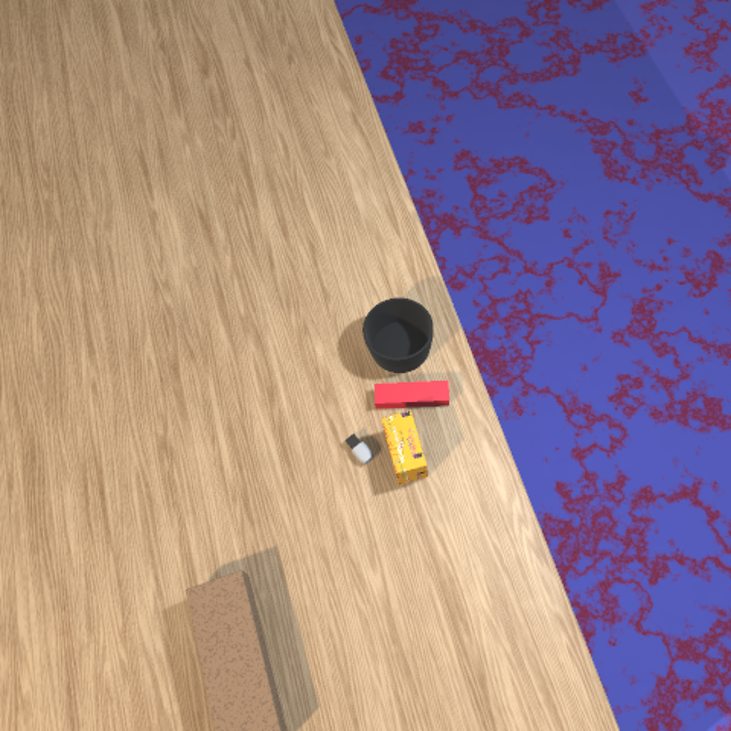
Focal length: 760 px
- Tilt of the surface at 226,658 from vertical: 90°
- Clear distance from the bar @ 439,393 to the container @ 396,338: 18 millimetres
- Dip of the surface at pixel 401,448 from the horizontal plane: 0°
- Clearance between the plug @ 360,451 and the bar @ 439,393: 44 millimetres
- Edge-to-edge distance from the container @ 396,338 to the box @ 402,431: 65 millimetres
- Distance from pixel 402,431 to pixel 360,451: 62 millimetres
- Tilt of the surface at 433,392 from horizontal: 1°
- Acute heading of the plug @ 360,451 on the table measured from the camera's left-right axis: 52°
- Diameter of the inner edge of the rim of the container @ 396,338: 82 millimetres
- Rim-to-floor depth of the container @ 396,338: 47 millimetres
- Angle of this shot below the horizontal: 63°
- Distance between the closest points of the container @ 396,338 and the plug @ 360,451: 94 millimetres
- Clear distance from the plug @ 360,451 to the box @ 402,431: 20 millimetres
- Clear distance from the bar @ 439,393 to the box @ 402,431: 22 millimetres
